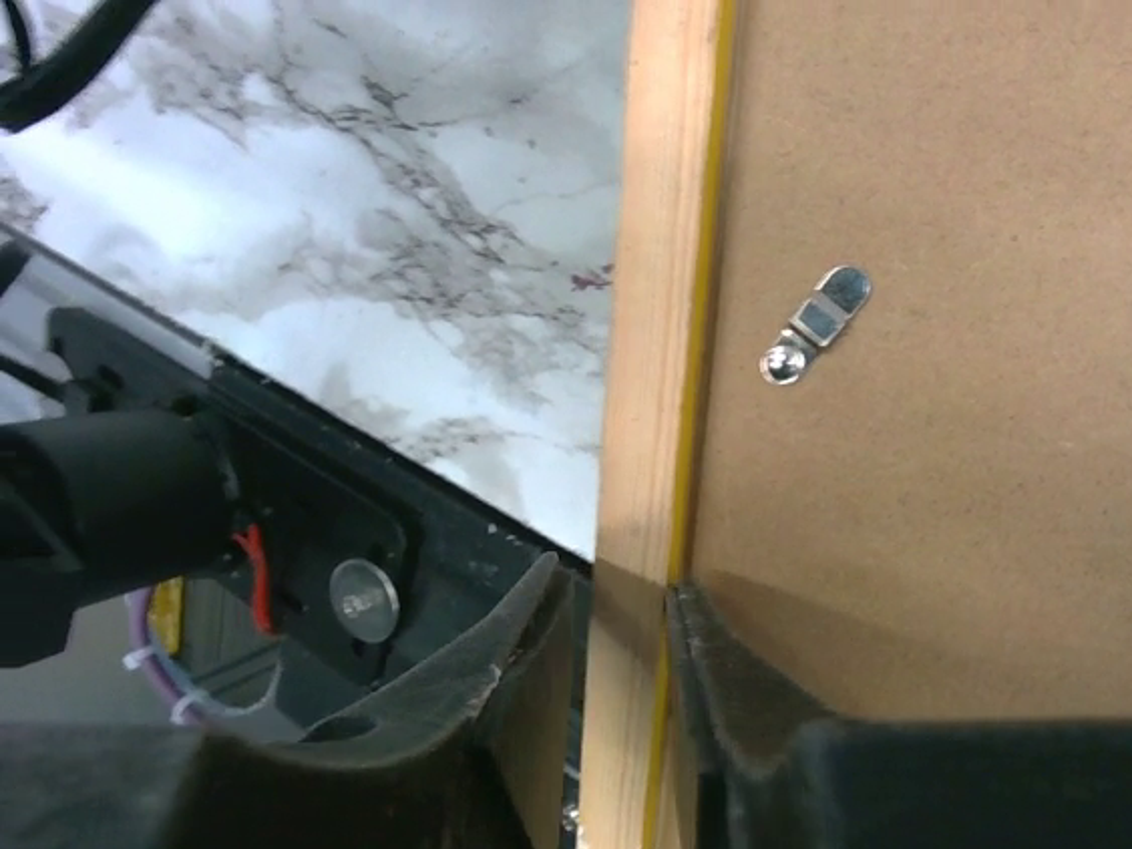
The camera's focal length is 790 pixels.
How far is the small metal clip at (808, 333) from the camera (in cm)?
14.5
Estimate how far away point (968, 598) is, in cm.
14.8
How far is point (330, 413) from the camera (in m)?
0.271
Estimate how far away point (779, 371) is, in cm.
15.2
